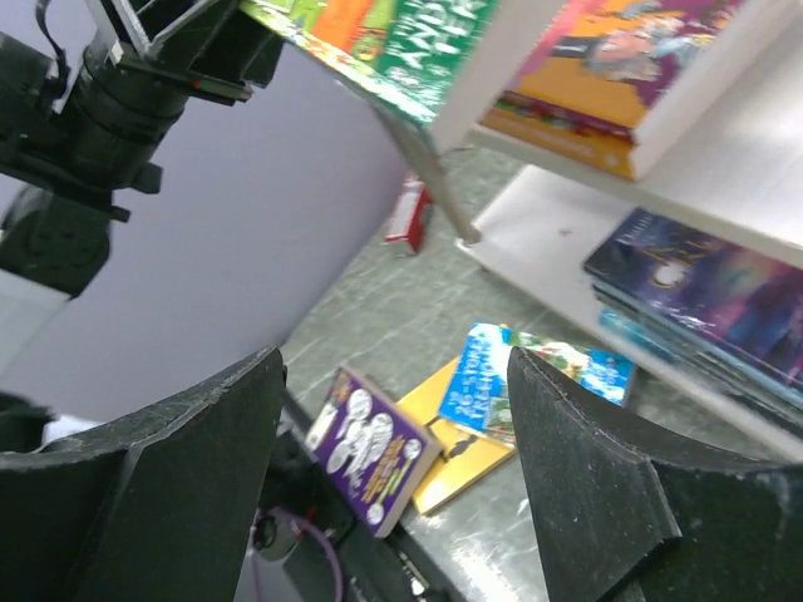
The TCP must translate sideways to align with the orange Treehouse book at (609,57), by 109 mm to the right.
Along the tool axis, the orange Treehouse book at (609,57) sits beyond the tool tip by 185 mm.
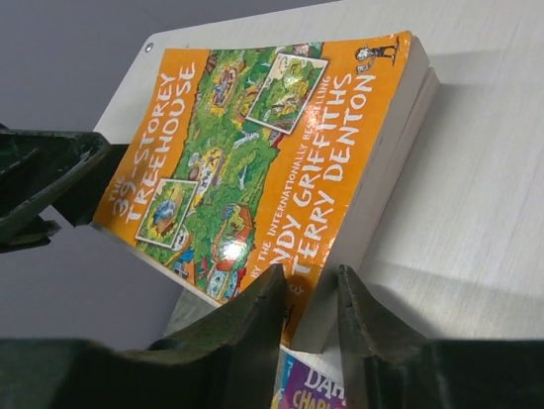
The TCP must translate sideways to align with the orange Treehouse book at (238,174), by 37 mm to the left.
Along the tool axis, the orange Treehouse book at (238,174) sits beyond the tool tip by 59 mm.
